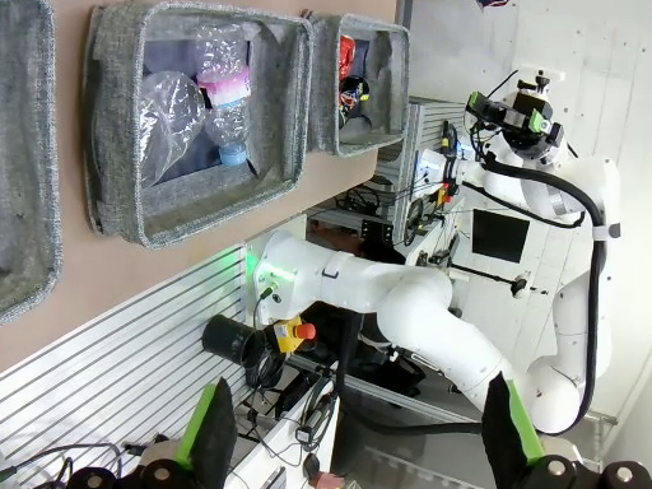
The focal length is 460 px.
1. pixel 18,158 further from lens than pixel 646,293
nope
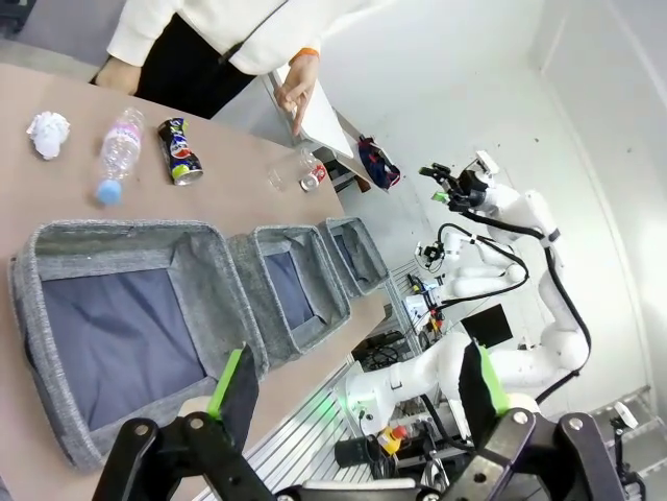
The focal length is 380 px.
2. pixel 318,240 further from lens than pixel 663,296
nope
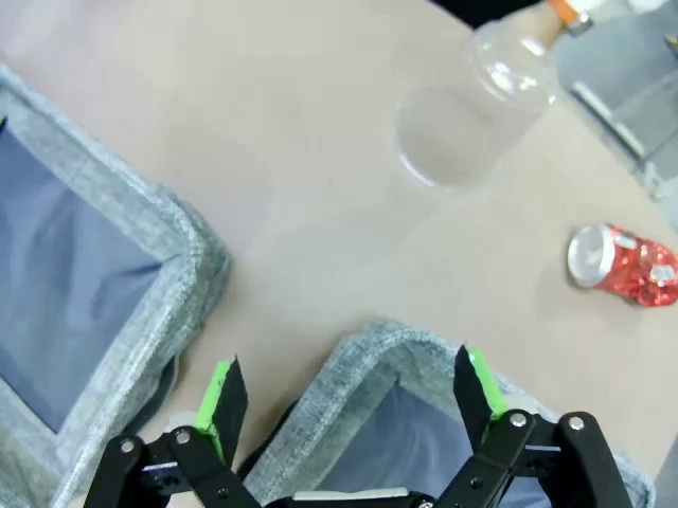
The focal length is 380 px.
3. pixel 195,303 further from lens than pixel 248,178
nope
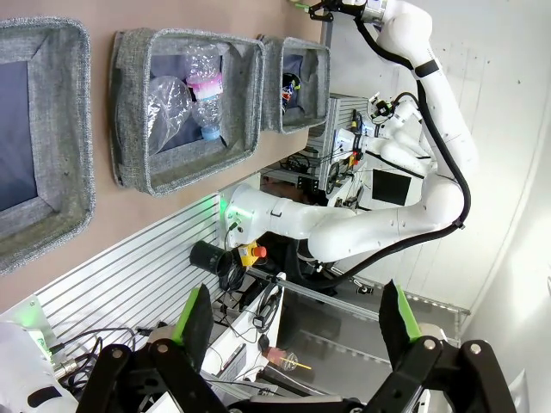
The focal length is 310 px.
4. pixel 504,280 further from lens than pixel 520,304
yep
